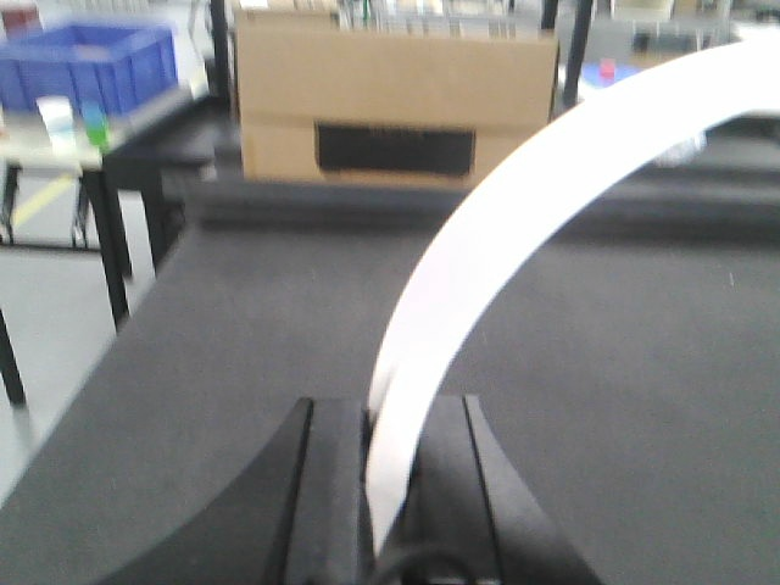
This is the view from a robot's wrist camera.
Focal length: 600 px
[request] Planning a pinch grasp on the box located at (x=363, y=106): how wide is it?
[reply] around 0.214 m
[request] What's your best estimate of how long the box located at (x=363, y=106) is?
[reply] around 0.453 m
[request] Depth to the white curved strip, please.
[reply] around 0.088 m
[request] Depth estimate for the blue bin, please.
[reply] around 1.409 m
